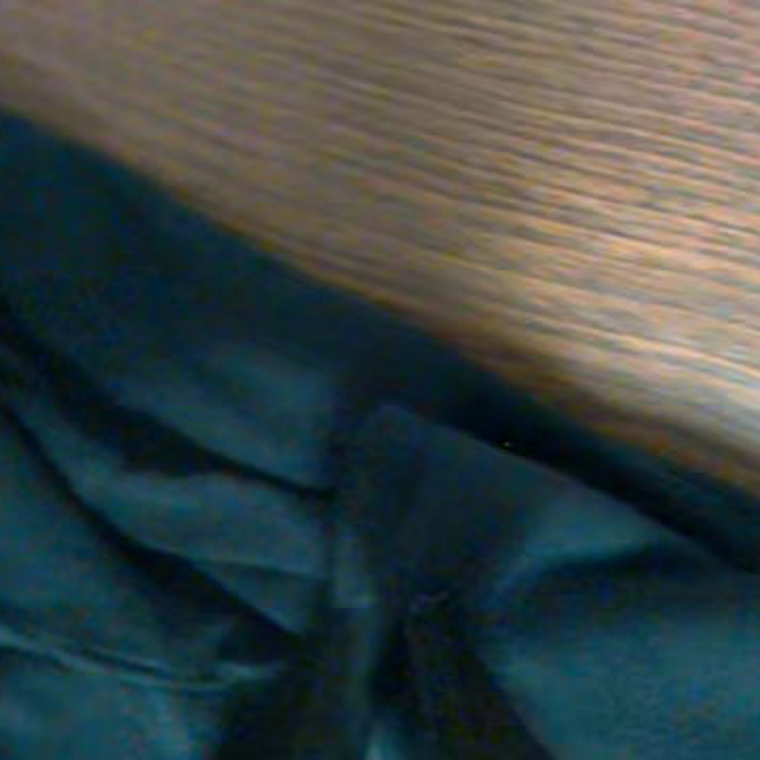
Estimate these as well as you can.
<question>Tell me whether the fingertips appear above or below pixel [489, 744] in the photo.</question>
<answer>Above.</answer>
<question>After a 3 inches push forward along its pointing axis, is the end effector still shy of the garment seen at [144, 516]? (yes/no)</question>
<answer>No.</answer>
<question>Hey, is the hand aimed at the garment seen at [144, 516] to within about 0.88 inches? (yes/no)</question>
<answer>No.</answer>
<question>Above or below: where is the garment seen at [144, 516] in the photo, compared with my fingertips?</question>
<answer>Above.</answer>
